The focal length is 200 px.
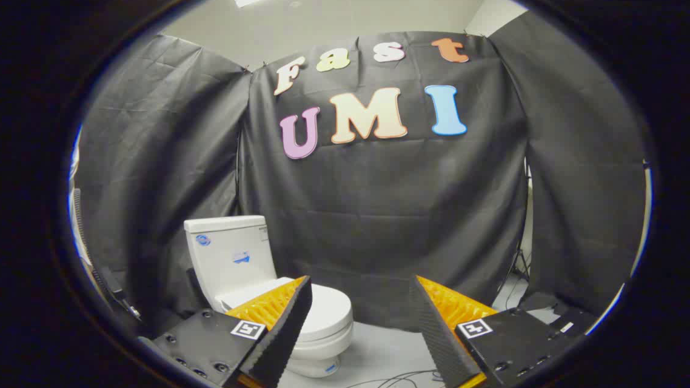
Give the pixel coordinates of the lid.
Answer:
(327, 314)

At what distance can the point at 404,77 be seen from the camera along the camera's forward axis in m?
0.797

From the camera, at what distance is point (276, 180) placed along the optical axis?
1.096m

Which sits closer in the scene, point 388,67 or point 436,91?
point 436,91

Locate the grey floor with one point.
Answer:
(379, 353)

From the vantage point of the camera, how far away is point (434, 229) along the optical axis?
758mm

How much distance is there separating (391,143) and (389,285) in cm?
73.9

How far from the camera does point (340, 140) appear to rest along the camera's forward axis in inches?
35.74

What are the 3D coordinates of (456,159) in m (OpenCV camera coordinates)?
(0.450, -0.170, 0.711)

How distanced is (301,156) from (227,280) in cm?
75.9

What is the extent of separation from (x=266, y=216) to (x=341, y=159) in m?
0.587

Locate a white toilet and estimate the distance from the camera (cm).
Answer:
(257, 280), 63.1 cm

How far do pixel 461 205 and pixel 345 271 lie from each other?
65.2 cm

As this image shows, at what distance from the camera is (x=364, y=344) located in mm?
620

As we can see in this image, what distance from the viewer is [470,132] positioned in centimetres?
68.1

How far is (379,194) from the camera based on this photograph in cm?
84.7

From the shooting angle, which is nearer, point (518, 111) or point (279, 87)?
point (518, 111)

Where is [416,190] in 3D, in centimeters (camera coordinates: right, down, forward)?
(29.2, -2.1, 78.1)

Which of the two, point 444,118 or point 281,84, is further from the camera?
point 281,84

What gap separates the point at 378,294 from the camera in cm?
83.7
